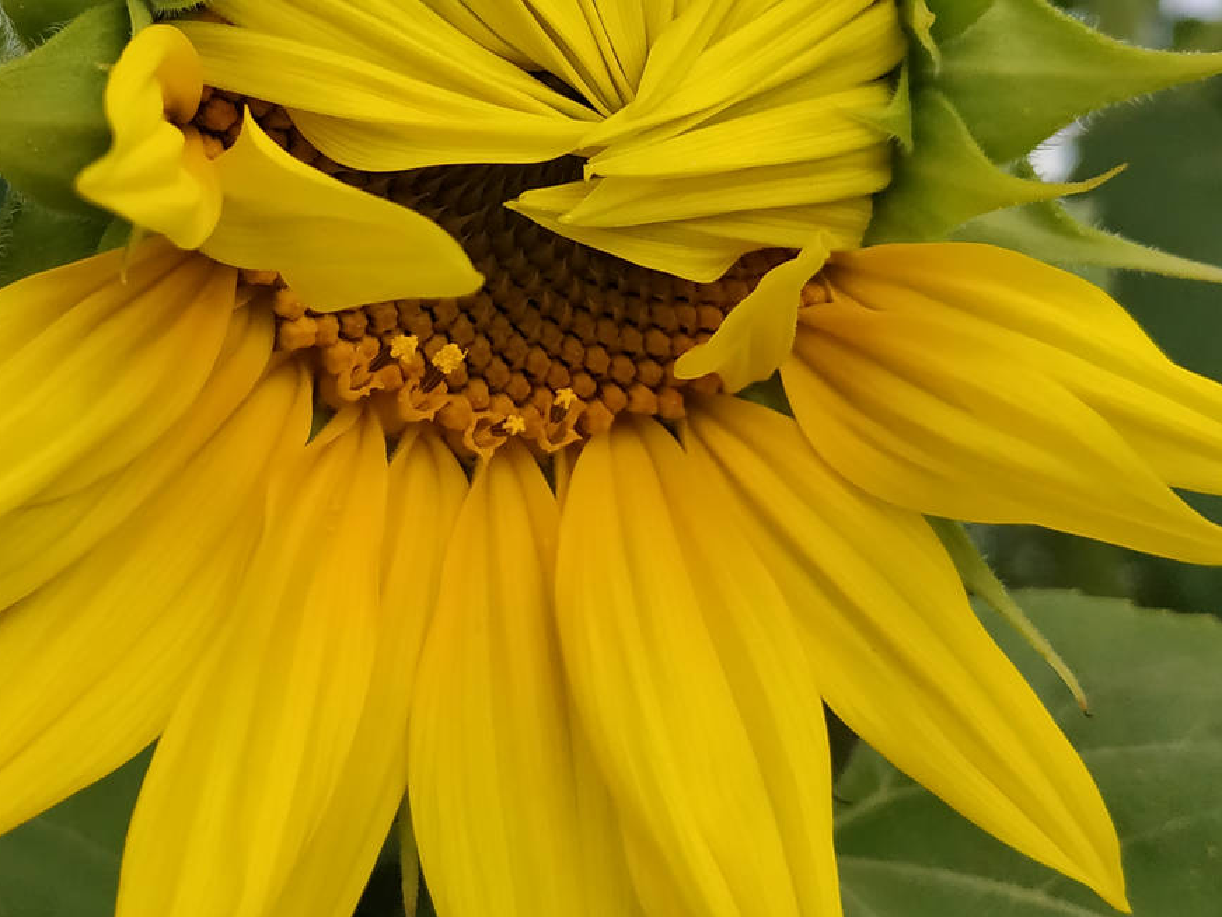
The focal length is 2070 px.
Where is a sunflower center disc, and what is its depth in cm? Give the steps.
Position in the image: (506, 328)
Edges: (195, 124), (824, 296)
Apparent span = √((824 − 195)² + (296 − 124)²) = 652 px
Real span ≈ 8.1 cm
Distance from the camera = focal length × real span ÷ apparent span = 2070 × 8.1 ÷ 652 = 25.7 cm
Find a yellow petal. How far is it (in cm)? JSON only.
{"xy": [335, 837], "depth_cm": 21.9}
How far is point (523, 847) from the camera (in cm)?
22.2
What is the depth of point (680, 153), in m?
0.222
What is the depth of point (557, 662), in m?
0.234
